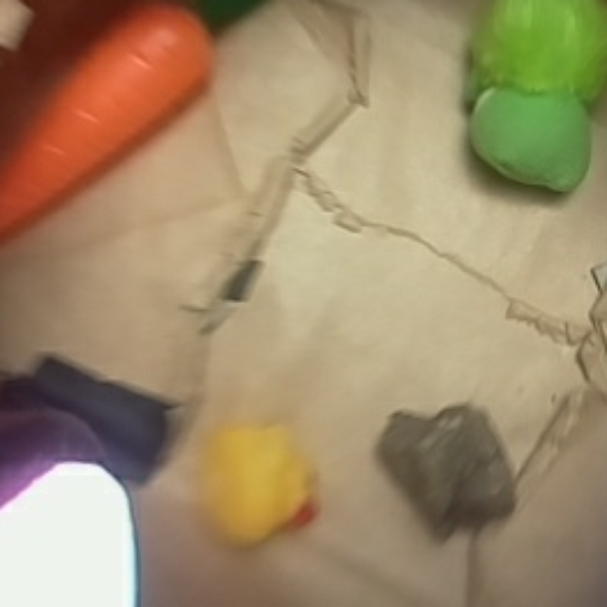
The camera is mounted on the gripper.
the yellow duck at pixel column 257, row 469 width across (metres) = 0.031
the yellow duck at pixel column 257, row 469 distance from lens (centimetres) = 20.0
